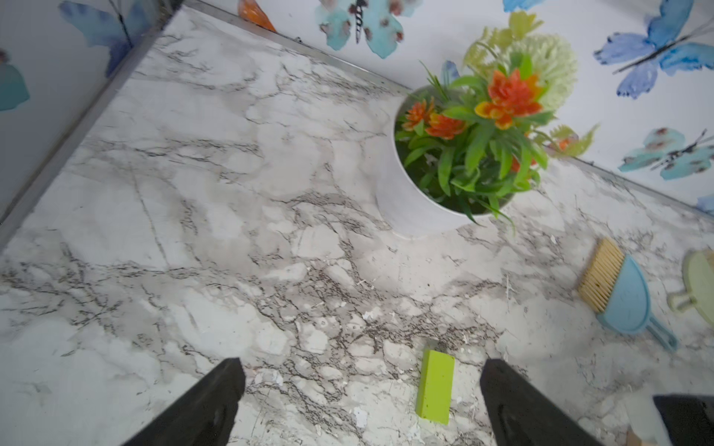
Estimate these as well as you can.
how wide the lime-green block at 437,363 is? Round it. Reply in plain English.

3 cm, roughly.

Who's closer to the camera, the lime-green block at 437,363 or the plant at 489,113? Reply in plain English.

That's the plant.

Find the distance between the pot at 415,216 and the lime-green block at 437,363. Round it. Reply in plain English.

Straight line: 15 cm.

